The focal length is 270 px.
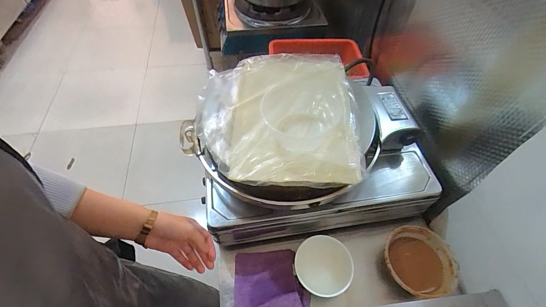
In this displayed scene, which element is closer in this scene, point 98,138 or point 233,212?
point 233,212

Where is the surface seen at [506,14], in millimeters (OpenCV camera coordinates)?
(421, -251, 486)

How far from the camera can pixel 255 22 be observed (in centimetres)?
115.6

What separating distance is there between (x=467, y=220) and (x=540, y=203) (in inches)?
5.46

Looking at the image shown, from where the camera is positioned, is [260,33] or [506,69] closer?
[506,69]

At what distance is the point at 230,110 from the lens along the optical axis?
61.2cm

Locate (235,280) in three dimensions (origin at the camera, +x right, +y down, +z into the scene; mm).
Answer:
(-91, 308, 657)

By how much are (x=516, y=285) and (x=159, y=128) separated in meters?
1.775

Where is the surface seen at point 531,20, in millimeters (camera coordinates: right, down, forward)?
(429, -221, 448)

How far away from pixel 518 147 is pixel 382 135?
247 millimetres

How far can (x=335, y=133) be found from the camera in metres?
0.571

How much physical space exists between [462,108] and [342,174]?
1.089ft

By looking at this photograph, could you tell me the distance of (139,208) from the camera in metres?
0.410

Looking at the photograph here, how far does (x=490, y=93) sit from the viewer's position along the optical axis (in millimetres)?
534

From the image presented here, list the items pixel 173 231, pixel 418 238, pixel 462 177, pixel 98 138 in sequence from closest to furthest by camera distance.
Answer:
pixel 173 231, pixel 462 177, pixel 418 238, pixel 98 138

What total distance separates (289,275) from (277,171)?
0.306 metres

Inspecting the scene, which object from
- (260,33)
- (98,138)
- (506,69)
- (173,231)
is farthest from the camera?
(98,138)

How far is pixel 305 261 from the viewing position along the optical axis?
2.144ft

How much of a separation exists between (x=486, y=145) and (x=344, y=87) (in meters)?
0.323

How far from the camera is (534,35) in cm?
44.9

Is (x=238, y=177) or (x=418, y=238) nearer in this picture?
(x=238, y=177)

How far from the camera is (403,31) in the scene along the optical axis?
0.882 m

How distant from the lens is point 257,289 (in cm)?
64.7
